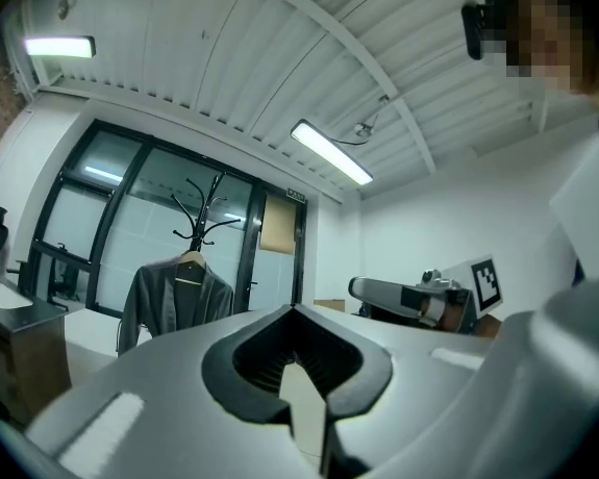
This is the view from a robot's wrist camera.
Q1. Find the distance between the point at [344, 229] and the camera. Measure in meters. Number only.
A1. 2.70

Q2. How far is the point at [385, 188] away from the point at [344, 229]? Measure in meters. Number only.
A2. 1.03

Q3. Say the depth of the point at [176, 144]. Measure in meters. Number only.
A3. 1.51

